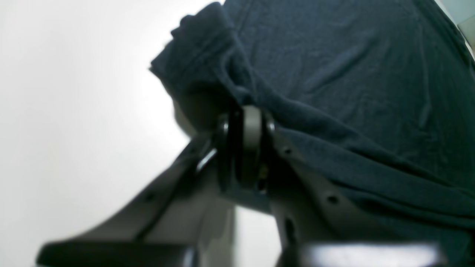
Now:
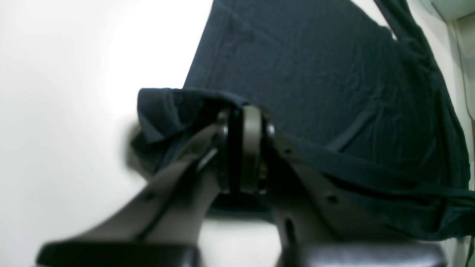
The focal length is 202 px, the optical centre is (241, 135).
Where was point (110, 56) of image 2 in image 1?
out of view
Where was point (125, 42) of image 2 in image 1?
out of view
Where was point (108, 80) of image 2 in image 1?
out of view
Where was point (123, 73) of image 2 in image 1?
out of view
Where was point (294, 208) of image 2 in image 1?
on the gripper
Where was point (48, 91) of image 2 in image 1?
out of view
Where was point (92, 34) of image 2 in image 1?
out of view
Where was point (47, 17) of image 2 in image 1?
out of view
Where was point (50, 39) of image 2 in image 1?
out of view
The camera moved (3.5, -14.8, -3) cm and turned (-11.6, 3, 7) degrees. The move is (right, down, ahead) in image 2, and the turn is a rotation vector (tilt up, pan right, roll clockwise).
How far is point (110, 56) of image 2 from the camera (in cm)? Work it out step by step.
Same point in image 1: out of view, so can't triangulate
Depth ≈ 15.9 cm
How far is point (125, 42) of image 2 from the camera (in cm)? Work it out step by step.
Same point in image 1: out of view, so can't triangulate
Depth ≈ 16.6 cm
